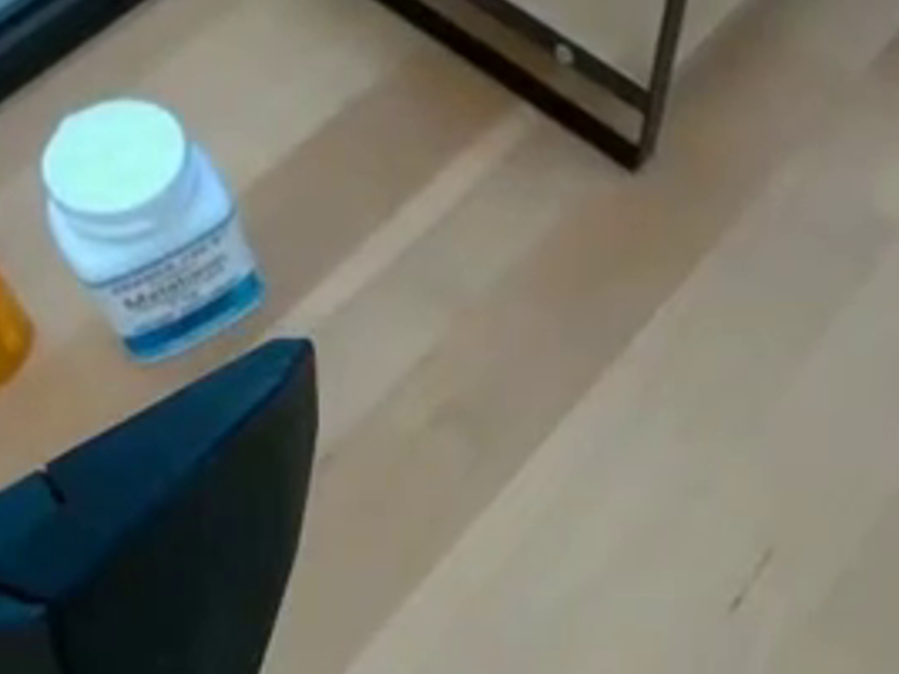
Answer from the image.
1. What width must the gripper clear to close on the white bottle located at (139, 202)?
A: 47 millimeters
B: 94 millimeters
A
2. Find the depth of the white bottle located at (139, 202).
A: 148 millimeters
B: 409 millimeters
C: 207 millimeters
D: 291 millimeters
D
